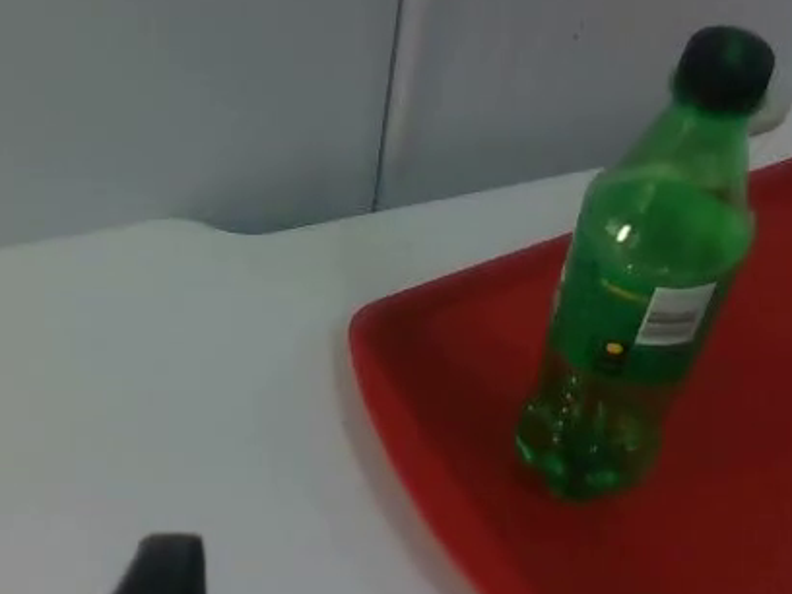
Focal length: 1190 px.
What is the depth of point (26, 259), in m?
0.671
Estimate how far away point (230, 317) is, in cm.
64.3
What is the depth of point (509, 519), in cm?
54.8
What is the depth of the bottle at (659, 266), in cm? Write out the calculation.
True span ≈ 5.8 cm
Opposite edges: (578, 229), (723, 295)
Span in the image = sqrt((723 - 578)^2 + (295 - 229)^2) = 159 px
Distance = focal length * true span / span in the image = 1190 * 5.8 / 159 = 43.4 cm
